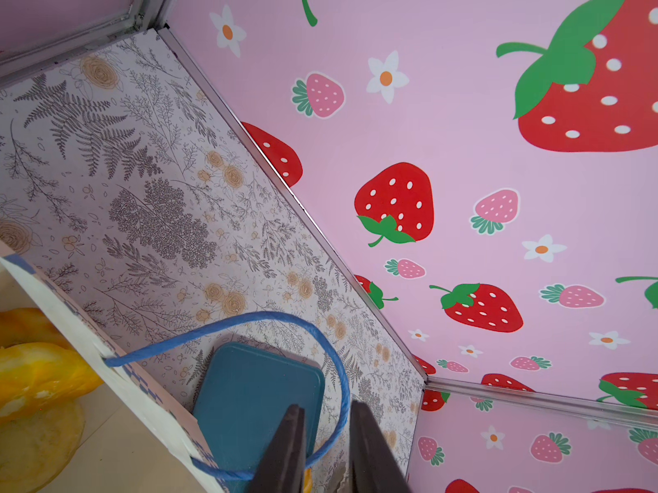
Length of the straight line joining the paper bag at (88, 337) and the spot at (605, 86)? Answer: The distance is about 50.7 cm.
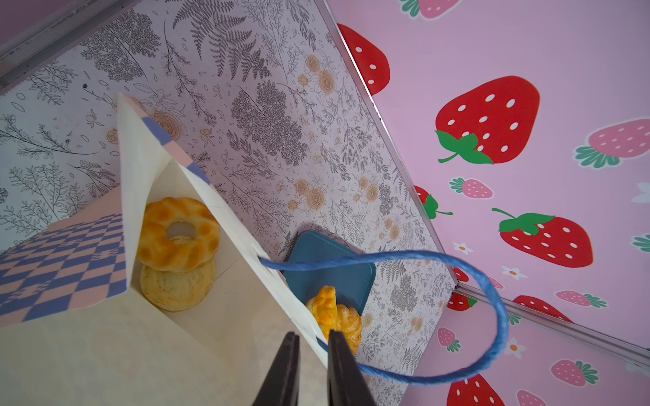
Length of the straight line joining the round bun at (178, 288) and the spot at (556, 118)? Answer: The distance is about 59.5 cm.
